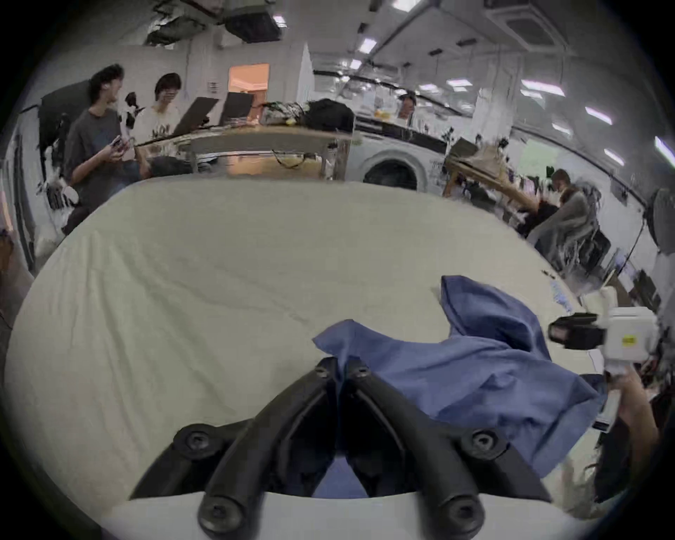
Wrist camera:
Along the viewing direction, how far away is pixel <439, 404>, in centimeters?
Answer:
14.2 cm
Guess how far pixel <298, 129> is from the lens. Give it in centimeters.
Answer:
72.9 cm
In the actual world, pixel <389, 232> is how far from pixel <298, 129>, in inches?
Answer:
26.1 in
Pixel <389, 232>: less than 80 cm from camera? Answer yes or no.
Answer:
yes
